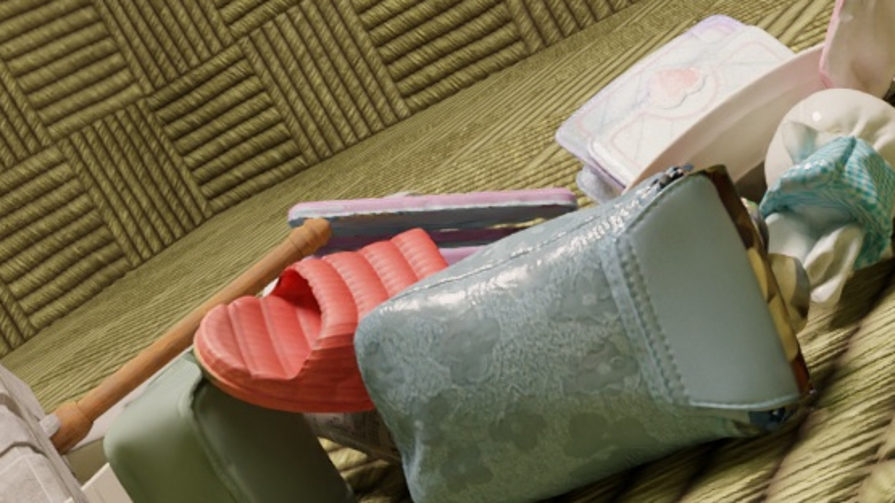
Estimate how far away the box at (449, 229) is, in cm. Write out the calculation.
Edges: (286, 220), (578, 207)
Actual span ≈ 21.5 cm
Span in the image = √((578 - 286)² + (220 - 207)²) = 292 px
Focal length ≈ 1480 px
Distance from the camera = focal length · actual span / span in the image = 1480 · 21.5 / 292 = 109.0 cm
